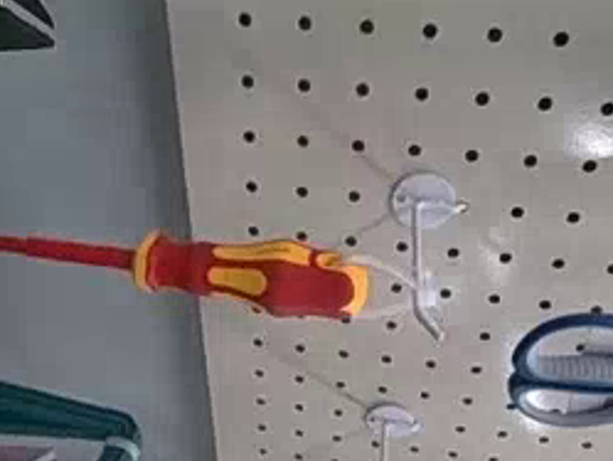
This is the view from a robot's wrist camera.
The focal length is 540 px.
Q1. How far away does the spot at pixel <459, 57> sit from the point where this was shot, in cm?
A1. 24.9 cm.

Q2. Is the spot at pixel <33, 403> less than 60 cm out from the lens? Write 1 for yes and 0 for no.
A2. 1

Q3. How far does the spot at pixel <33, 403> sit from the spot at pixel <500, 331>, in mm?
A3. 265 mm.

